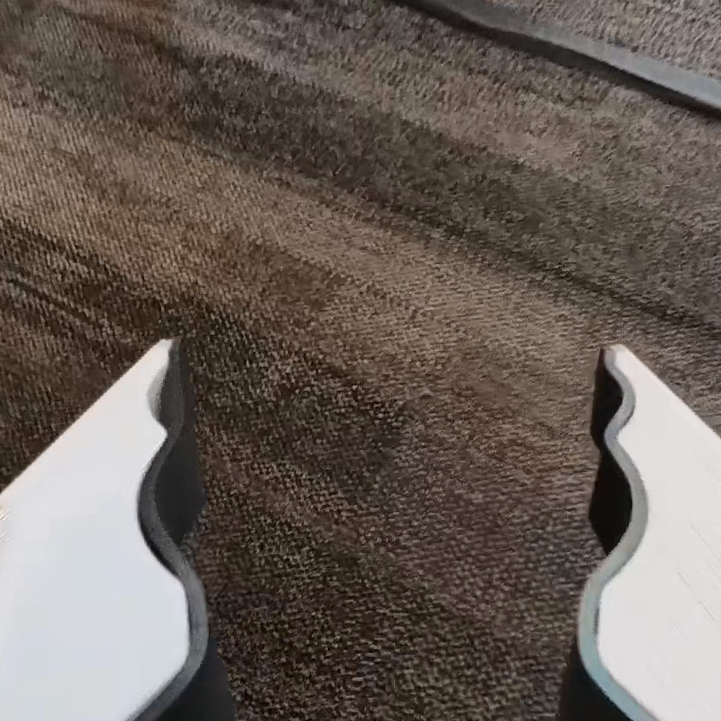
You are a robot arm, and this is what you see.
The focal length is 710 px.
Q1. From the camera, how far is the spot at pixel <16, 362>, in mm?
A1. 814 mm

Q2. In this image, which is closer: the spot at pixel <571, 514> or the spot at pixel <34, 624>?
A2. the spot at pixel <34, 624>

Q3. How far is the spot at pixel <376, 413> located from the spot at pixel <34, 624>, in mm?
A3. 661 mm

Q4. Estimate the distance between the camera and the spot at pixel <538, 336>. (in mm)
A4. 762 mm

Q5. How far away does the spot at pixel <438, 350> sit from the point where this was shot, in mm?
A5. 765 mm

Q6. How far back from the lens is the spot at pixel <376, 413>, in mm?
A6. 734 mm

